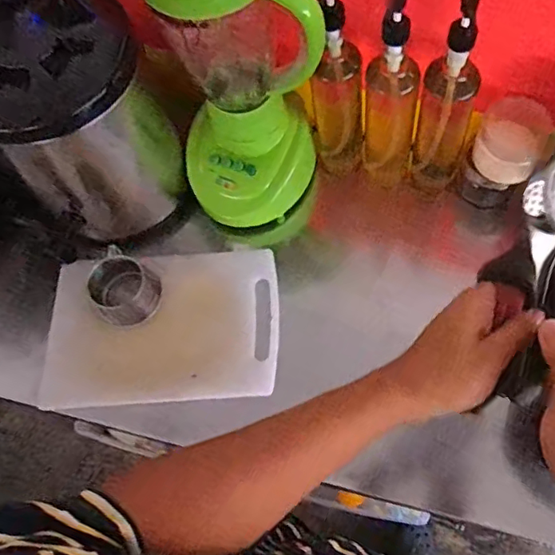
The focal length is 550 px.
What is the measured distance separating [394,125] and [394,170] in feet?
0.42

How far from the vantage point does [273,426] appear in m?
0.40

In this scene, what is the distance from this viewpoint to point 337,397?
1.301 feet

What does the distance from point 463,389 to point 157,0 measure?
1.505 feet

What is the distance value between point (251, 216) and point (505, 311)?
476mm

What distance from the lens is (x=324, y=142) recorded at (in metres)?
0.81

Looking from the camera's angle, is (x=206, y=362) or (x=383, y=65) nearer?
(x=383, y=65)

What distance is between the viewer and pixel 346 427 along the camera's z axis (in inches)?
15.46

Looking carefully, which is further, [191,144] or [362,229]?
[362,229]

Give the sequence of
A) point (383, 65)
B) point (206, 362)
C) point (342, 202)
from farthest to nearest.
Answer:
point (342, 202)
point (206, 362)
point (383, 65)

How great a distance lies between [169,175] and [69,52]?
21.2 cm

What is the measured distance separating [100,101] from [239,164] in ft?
0.68

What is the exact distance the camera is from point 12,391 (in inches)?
35.64

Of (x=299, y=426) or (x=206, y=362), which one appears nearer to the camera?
(x=299, y=426)

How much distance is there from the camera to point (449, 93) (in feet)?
2.09

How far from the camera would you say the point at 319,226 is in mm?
927

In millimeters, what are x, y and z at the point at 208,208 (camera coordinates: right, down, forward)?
(-95, -102, 826)

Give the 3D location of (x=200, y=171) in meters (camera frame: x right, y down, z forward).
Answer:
(-0.106, -0.153, 0.811)

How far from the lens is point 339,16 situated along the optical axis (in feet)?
1.95

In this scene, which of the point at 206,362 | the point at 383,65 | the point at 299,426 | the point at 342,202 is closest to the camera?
the point at 299,426

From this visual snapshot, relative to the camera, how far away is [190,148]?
80.6 cm

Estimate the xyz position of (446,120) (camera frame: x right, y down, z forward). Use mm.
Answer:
(215, -199, 671)

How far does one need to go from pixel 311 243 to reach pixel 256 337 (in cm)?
24.8
